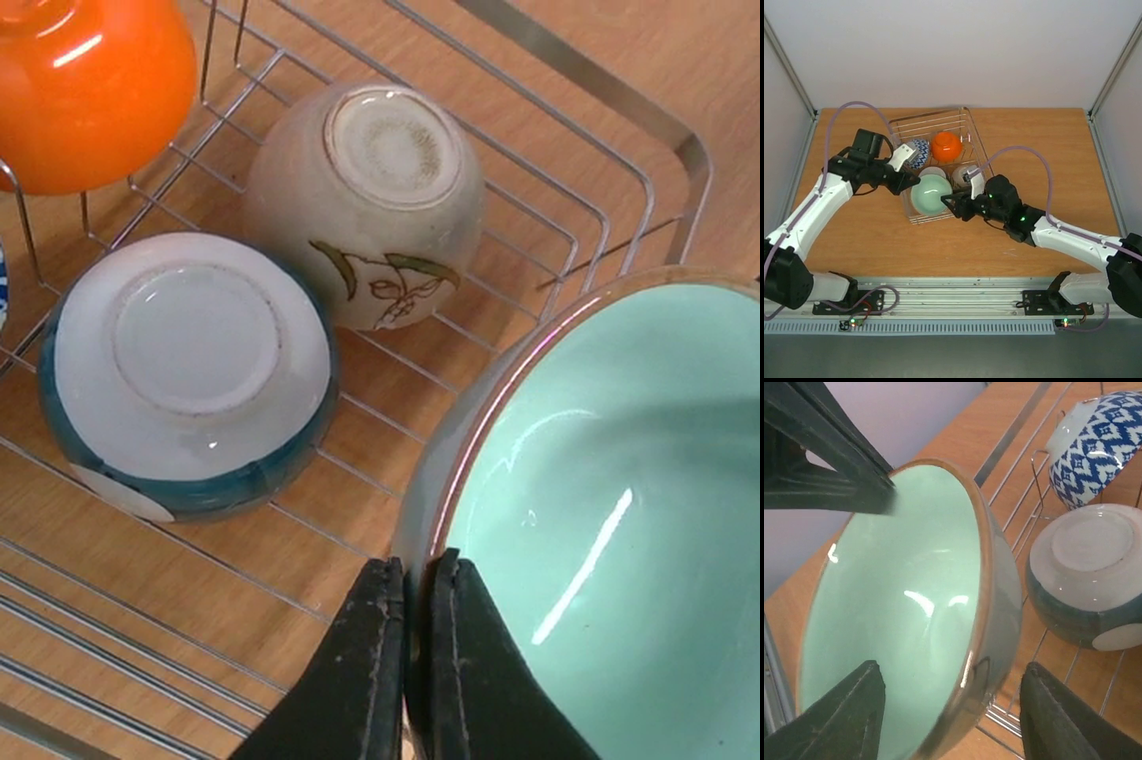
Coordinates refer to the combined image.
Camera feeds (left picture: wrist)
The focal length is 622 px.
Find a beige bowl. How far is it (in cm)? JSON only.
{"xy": [369, 205], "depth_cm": 24.6}
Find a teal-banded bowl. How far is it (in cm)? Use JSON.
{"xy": [187, 373], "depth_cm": 20.5}
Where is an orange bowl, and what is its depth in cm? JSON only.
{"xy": [56, 78], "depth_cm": 20.9}
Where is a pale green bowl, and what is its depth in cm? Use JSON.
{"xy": [656, 523], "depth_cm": 15.5}
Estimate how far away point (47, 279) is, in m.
0.284
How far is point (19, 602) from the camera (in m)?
0.246
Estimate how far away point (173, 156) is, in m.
0.320
